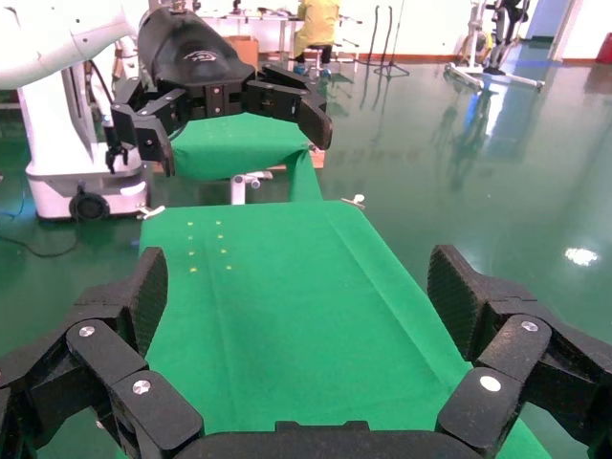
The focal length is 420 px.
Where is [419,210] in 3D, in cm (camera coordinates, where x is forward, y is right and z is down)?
(246.4, 64.6, -10.7)

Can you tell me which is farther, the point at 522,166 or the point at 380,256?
the point at 522,166

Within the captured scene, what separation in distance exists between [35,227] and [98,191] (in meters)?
0.402

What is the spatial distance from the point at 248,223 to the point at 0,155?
9.132 ft

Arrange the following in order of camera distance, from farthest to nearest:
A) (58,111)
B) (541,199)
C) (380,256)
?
(541,199) > (58,111) > (380,256)

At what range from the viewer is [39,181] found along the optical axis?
1940mm

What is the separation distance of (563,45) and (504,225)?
4.730 m

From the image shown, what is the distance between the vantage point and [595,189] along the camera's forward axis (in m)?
2.759

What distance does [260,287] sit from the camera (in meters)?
0.864

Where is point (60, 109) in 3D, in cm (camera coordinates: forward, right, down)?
(184.6, -113.9, -55.8)

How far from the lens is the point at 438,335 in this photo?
79.1 cm

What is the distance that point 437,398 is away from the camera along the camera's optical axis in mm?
672

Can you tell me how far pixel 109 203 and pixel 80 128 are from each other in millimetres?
396

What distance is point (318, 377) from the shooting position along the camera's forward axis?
686 millimetres

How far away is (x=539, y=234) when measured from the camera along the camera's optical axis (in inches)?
90.79

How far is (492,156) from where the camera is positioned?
3152 mm

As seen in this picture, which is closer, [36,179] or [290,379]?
[290,379]

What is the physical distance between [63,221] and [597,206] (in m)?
3.049

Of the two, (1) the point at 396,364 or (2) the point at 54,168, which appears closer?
(1) the point at 396,364

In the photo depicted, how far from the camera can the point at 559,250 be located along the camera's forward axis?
7.216 ft

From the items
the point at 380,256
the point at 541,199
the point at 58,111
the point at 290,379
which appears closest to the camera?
the point at 290,379

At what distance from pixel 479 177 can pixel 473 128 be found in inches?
38.02

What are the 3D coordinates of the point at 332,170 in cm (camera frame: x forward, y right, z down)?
(288.3, 17.3, -40.1)
